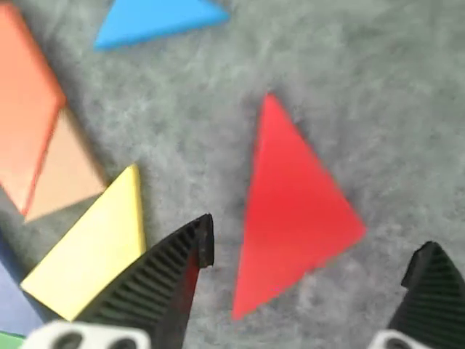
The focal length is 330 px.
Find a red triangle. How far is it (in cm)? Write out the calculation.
Position in the image: (301, 221)
Endpoints: (248, 206), (361, 221)
Span in pixels = √((361 − 248)² + (221 − 206)²) = 114 px
True span ≈ 4.8 cm
Distance from the camera = focal length × true span ÷ span in pixels = 330 × 4.8 ÷ 114 = 13.9 cm
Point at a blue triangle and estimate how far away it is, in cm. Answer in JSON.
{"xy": [134, 21], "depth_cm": 11.5}
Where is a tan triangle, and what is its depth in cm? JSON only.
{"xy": [70, 178], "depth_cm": 12.7}
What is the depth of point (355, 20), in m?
0.12
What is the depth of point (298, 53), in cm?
12.7
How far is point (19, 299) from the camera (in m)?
0.14
